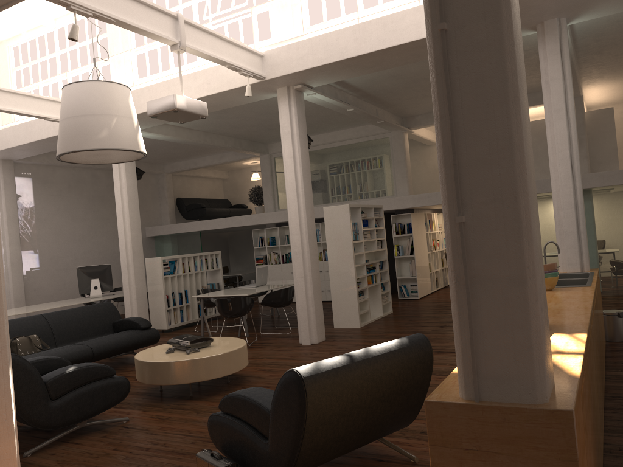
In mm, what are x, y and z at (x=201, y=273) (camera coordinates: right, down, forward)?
(-3021, 1113, 14843)

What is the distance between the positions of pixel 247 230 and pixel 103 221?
6.54 metres

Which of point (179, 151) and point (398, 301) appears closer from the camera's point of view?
point (398, 301)

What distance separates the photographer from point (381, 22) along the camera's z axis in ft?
28.6

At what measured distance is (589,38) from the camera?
1021cm

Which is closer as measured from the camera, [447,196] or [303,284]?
[447,196]

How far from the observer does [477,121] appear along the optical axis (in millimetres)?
2600

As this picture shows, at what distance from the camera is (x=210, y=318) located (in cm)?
1553

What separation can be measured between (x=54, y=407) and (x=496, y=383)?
5.07 meters

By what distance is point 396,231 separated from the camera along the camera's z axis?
15.7m

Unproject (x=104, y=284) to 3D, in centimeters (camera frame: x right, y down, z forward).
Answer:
(-571, 142, 1491)

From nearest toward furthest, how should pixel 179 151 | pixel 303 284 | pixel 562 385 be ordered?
pixel 562 385
pixel 303 284
pixel 179 151

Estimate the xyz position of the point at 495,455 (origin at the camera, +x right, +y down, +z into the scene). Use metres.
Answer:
(0.88, 1.06, 2.57)

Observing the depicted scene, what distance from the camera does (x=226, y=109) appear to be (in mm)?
13094

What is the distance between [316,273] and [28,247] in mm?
9970

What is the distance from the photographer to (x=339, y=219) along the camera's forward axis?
38.9ft

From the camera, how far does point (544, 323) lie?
264 cm

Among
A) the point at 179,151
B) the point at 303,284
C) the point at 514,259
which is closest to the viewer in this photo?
the point at 514,259

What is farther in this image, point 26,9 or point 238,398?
point 26,9

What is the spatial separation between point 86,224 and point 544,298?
17.3m

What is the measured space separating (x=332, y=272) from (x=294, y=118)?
11.6ft

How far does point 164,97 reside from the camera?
7610 millimetres

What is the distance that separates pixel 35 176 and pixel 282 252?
7.87 metres
